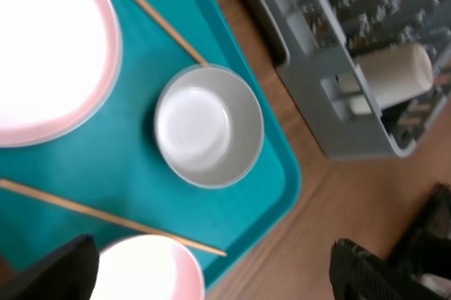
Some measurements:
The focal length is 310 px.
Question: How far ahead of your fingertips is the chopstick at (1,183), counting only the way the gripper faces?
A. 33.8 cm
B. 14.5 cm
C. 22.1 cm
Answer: B

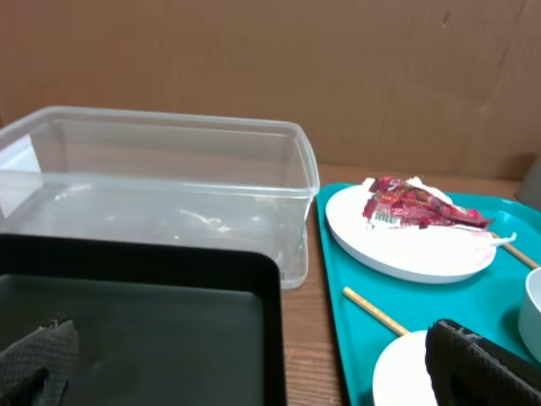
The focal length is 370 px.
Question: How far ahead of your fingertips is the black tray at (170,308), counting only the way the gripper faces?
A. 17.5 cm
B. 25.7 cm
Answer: A

